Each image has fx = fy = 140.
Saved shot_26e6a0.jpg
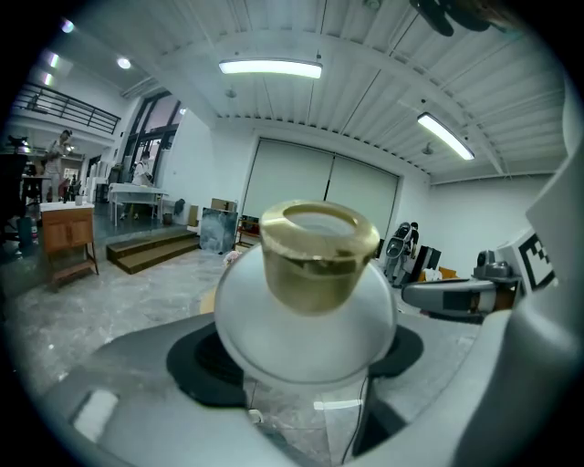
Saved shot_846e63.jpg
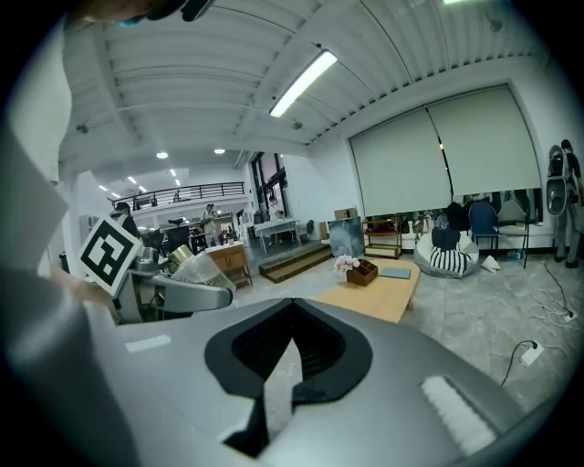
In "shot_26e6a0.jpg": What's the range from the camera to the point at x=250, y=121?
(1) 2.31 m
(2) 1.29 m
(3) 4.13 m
(1)
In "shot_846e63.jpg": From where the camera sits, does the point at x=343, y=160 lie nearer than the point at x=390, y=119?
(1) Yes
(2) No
(2)
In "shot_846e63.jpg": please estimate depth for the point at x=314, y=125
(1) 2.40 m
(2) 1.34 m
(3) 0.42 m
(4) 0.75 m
(1)
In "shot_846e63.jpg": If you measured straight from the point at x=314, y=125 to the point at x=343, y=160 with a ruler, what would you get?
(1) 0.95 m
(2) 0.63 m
(1)
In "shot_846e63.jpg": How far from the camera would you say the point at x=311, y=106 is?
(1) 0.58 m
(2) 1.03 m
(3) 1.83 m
(3)
